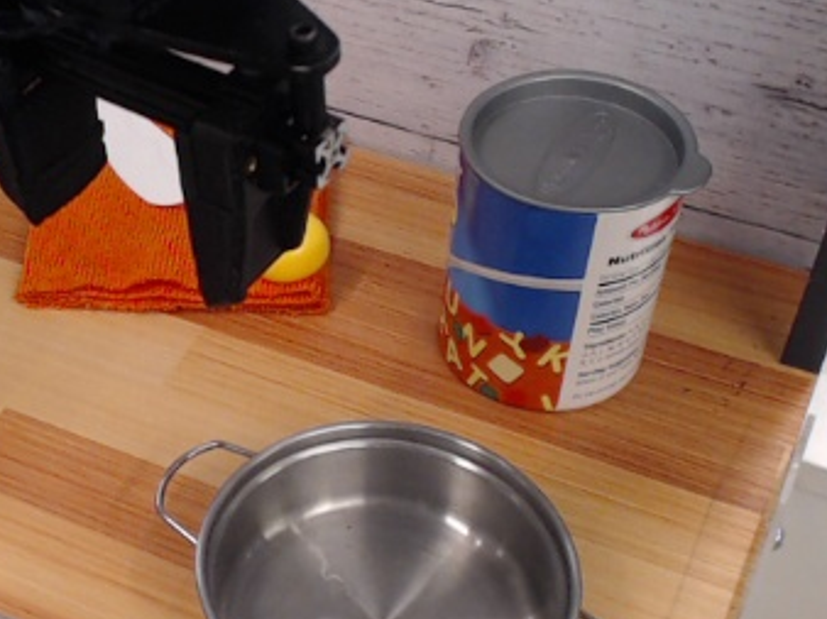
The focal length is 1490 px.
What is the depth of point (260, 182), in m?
0.28
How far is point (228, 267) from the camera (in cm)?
29.3
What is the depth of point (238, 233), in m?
0.28
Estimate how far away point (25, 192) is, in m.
0.33
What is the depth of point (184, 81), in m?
0.28
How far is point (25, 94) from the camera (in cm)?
31.4
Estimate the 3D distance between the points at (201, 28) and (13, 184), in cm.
7.9
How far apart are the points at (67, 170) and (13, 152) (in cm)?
2.0
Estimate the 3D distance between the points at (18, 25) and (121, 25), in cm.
4.2
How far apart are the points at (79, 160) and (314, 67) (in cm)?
9.7
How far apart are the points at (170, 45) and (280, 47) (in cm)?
2.1
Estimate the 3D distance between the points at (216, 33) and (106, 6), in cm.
2.1
